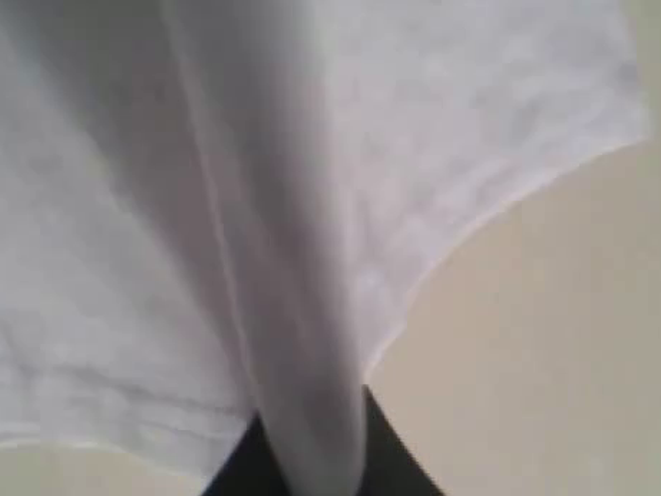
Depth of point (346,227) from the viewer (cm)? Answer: Approximately 21.4 cm.
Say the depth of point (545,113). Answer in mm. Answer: Around 228 mm.
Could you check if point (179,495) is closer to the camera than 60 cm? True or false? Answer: true
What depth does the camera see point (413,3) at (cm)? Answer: Somewhere near 20.5 cm.
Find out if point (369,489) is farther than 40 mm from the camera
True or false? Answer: true
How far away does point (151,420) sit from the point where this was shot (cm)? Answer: Somewhere near 20.8 cm.
